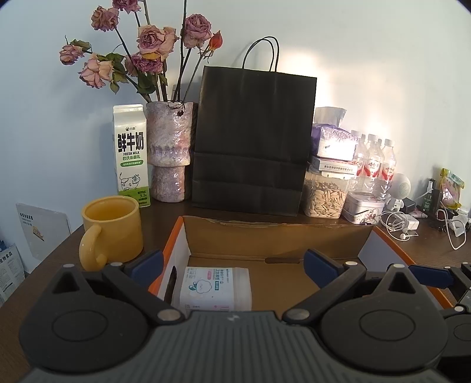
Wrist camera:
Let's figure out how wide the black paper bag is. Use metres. About 0.250 m, judging by the image.
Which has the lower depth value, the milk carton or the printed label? the printed label
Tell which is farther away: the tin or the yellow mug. The tin, I'd say.
